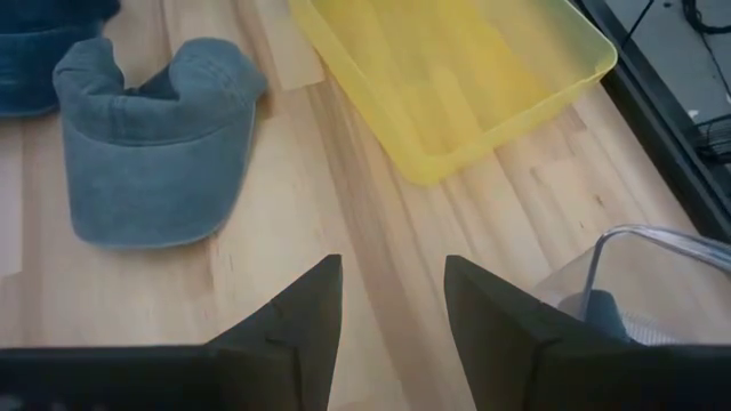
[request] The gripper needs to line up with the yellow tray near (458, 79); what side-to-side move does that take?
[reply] right 8.0 centimeters
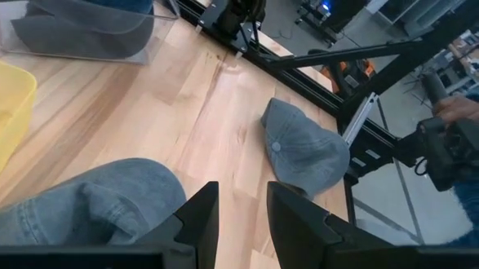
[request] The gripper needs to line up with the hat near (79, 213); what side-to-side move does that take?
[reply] left 13.6 centimeters
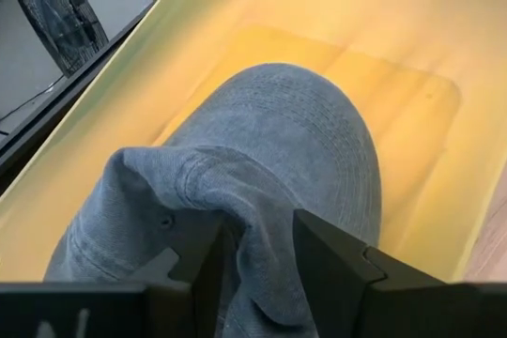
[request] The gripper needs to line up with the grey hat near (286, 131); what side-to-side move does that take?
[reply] right 1.4 centimeters
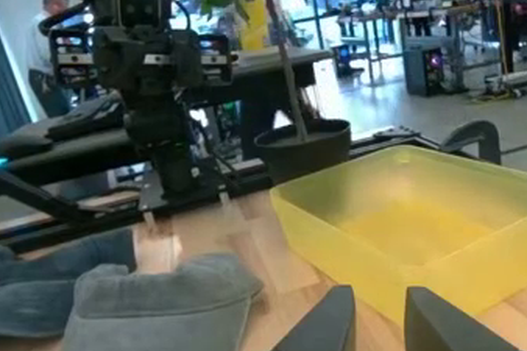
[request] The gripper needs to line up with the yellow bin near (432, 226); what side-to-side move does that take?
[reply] right 9.5 centimeters
